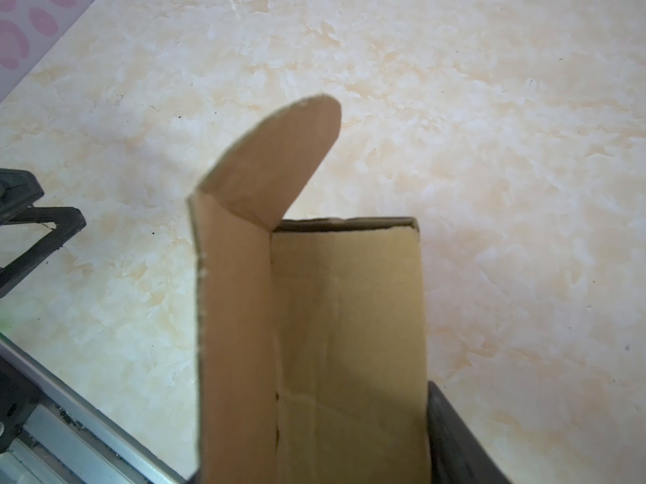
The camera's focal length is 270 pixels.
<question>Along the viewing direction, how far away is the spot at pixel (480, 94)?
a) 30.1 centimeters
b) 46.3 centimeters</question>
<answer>a</answer>
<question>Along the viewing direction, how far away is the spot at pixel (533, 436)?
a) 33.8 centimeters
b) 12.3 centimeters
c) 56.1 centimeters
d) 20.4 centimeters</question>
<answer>d</answer>
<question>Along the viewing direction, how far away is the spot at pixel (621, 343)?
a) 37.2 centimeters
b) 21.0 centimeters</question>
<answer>b</answer>
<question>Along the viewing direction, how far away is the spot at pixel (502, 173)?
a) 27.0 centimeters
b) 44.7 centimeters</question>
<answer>a</answer>
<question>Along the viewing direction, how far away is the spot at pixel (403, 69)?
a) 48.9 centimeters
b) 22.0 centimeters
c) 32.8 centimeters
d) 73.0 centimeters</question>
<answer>c</answer>
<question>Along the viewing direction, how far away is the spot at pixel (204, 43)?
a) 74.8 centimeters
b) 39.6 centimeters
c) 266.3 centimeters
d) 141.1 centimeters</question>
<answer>b</answer>
